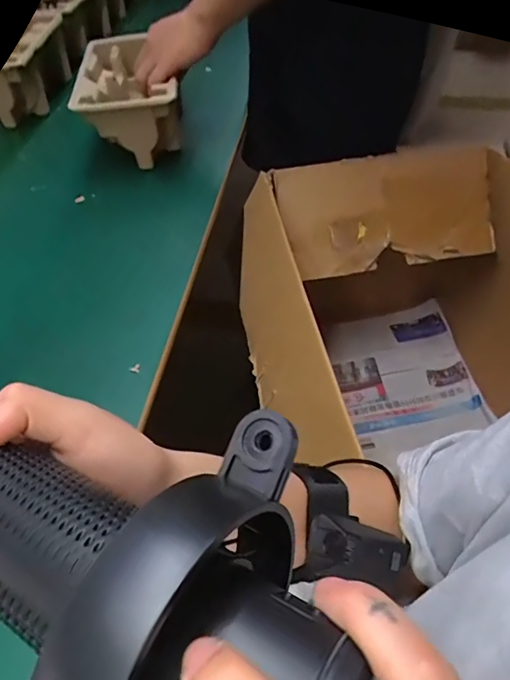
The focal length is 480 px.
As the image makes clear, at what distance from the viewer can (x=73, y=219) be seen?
27.03 inches

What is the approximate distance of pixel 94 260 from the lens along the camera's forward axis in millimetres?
722

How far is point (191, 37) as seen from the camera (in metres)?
0.568

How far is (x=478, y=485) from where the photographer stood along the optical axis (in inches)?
10.99

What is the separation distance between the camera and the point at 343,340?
1.000 metres

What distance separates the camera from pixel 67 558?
15.2 cm

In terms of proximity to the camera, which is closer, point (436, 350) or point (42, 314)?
point (42, 314)

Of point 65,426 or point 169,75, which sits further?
point 169,75

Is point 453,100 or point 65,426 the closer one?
point 65,426

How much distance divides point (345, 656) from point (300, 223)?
72.7 cm

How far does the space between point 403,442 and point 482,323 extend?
33.2 cm

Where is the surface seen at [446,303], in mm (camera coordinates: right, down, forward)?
(383, -74, 965)

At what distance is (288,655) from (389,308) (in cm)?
91.0

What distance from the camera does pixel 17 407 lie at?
0.198 m

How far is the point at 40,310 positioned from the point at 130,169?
26.6 cm

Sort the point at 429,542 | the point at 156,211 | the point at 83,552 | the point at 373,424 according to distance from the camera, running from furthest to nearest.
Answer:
1. the point at 373,424
2. the point at 156,211
3. the point at 429,542
4. the point at 83,552

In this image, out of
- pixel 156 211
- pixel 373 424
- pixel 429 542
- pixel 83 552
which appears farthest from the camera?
pixel 373 424

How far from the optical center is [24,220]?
705 mm

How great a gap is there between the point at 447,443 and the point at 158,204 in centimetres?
54.8

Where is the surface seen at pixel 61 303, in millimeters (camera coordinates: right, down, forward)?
(-305, -58, 762)

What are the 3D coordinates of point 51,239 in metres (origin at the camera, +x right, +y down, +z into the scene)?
(-0.301, -0.149, 0.715)

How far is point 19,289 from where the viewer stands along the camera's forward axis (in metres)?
0.756

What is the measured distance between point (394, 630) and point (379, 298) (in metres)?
0.852
